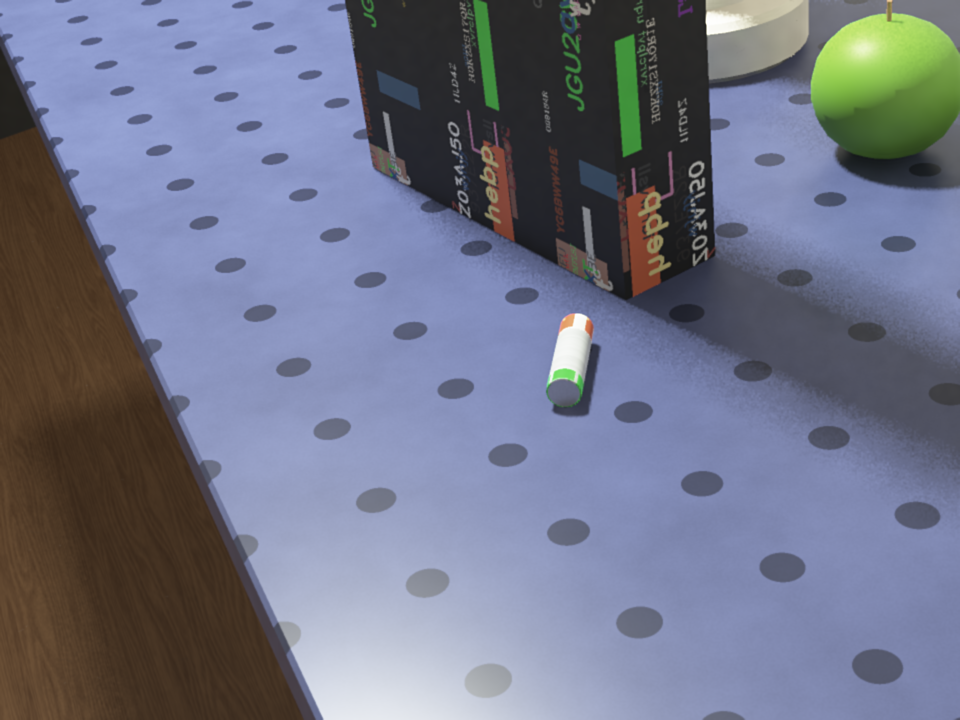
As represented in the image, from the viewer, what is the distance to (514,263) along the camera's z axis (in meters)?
0.72

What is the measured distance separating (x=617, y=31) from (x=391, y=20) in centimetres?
16.9

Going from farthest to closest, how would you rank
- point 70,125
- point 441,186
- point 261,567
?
1. point 70,125
2. point 441,186
3. point 261,567

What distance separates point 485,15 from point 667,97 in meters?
0.09

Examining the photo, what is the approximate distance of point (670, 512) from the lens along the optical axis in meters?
0.55

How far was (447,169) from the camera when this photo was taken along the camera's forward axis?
0.77m

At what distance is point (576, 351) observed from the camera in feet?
2.06

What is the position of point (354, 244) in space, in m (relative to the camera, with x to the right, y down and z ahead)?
(-0.062, -0.057, 0.759)

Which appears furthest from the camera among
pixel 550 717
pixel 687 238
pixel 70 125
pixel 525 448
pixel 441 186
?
pixel 70 125

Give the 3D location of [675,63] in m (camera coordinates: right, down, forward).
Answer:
(0.082, -0.125, 0.645)

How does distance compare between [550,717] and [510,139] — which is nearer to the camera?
[550,717]

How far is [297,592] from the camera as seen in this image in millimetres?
540

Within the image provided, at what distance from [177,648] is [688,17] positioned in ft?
4.77

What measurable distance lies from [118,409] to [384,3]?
175.8cm

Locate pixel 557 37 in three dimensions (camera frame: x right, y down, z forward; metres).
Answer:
(0.033, -0.136, 0.643)

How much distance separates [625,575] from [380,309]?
22.2 cm

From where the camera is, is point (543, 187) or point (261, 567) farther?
point (543, 187)

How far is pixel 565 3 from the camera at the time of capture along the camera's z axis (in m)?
0.63

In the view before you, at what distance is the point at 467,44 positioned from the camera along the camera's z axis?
70.3 cm

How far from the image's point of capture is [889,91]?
2.384ft

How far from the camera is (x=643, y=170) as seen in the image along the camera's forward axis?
0.66 metres

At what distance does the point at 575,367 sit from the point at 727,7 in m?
0.35
